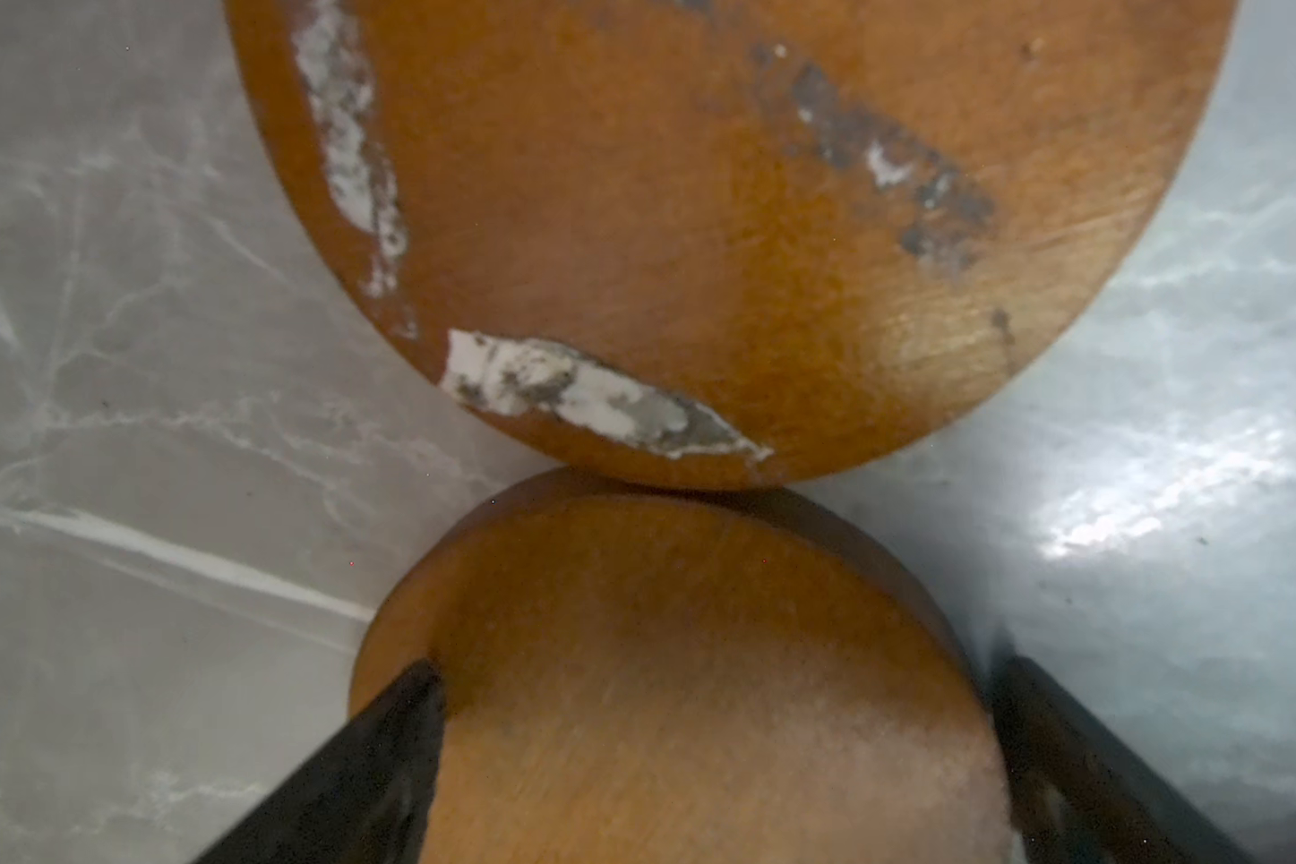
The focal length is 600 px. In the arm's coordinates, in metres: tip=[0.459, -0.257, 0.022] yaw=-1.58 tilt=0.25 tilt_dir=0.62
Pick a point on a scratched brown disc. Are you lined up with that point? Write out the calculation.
Scratched brown disc: pixel (722, 150)
Where the gripper would land: (715, 701)
Error right in the picture: about 0.002 m
Error up in the picture: about 0.077 m
Picture right, in the arm's axes = (cos(yaw), sin(yaw)) = (cos(-1.58), sin(-1.58)) = (-0.009, -1.000)
Picture up, in the arm's axes = (-sin(yaw), cos(yaw)) = (1.000, -0.009)
Move = error right * picture right + error up * picture up = 0.002 * (-0.009, -1.000) + 0.077 * (1.000, -0.009) = (0.077, -0.003) m
Target = tip + move = (0.459, -0.257) + (0.077, -0.003) = (0.536, -0.260) m
Length of the move = sqrt(0.077^2 + (-0.003)^2) = 0.077 m
Lined up (within 0.02 m)? 0.077 >= 0.02, so no
